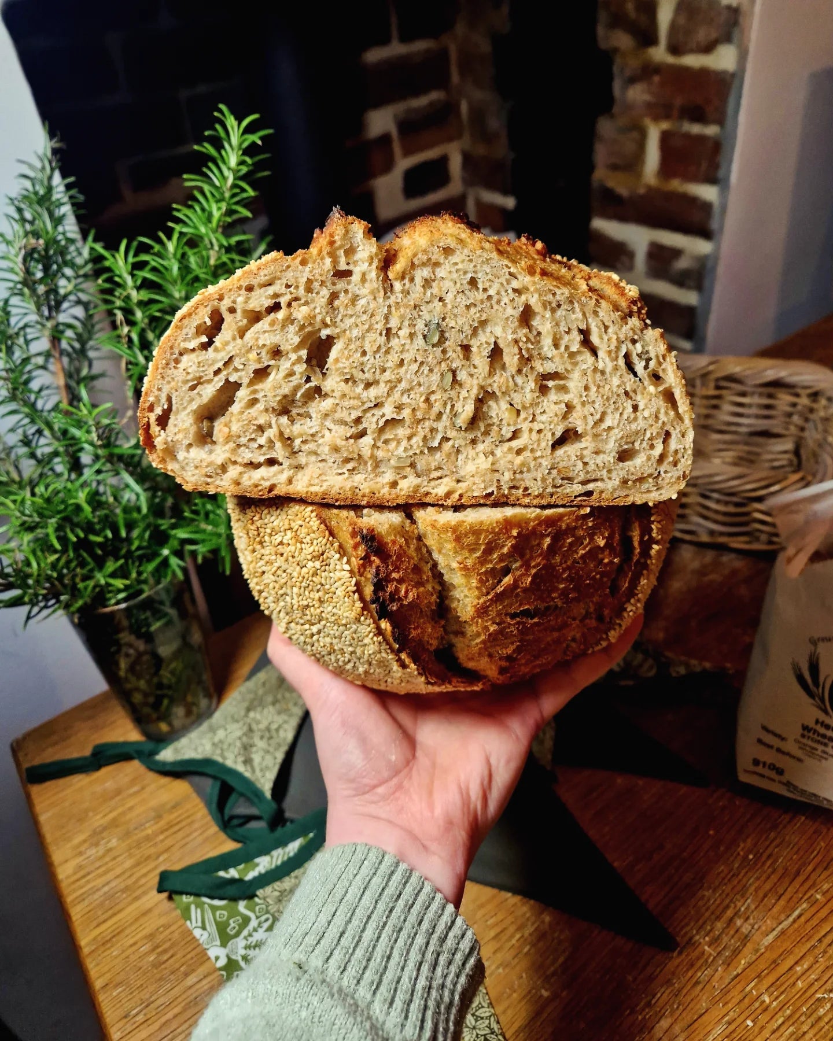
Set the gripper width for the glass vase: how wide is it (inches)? 3.8 inches
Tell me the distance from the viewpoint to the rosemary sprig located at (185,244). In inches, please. 26.7 inches
